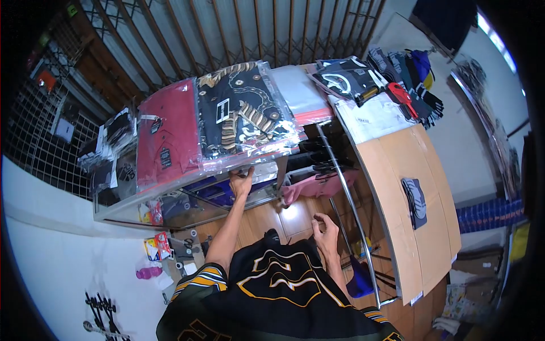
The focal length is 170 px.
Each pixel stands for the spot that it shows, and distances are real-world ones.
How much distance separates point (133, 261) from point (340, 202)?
68.45 inches

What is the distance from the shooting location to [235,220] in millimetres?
519

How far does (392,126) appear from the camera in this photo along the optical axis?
0.64m

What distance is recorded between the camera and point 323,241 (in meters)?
0.49

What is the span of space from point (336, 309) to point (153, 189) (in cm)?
55.9

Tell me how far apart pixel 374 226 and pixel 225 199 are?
139.3 centimetres

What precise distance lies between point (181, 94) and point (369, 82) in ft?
2.85

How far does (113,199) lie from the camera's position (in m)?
0.77

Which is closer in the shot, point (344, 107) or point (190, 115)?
point (190, 115)

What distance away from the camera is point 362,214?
1456 mm

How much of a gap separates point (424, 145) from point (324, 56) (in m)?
1.52

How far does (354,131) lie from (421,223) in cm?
48.5

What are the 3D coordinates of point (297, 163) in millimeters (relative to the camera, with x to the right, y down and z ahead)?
(154, -60, 940)

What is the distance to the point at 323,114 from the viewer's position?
2.450 feet

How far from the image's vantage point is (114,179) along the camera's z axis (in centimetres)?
51.5

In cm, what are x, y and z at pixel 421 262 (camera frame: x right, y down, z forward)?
(63.3, 36.6, 44.3)

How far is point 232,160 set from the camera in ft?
1.61

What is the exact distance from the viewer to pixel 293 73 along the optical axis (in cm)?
87.5

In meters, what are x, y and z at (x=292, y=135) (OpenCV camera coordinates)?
(0.070, -0.116, 0.507)
